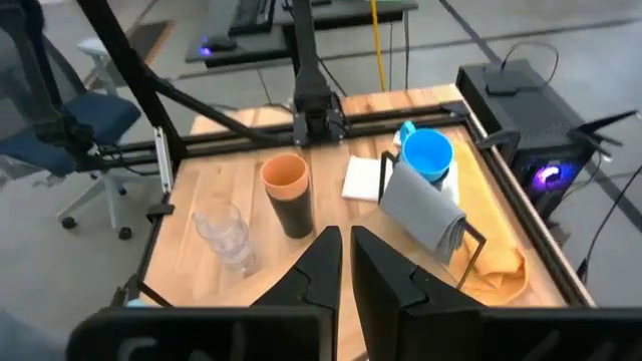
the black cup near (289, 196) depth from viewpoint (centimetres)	54
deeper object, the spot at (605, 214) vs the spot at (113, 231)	spot at (113, 231)
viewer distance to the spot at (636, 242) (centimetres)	141
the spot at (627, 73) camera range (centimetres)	224
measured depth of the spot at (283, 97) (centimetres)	241
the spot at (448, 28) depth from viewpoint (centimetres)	298
